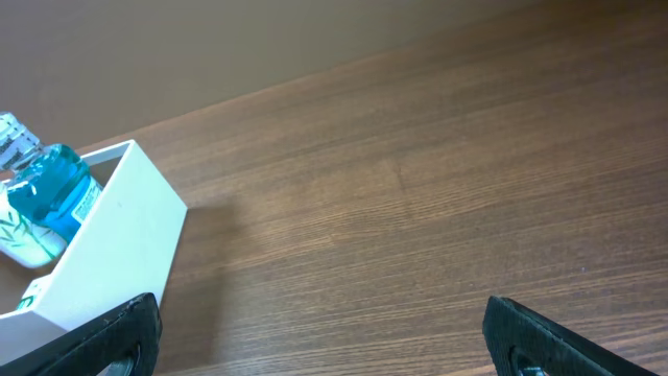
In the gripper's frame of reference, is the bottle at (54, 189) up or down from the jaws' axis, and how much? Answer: down: 4.2 cm
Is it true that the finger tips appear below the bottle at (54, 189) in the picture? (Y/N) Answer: Y
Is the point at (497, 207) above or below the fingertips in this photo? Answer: above
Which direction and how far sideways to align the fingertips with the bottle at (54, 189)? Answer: left: 22.1 cm
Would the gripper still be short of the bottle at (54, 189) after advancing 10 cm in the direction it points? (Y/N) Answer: Y
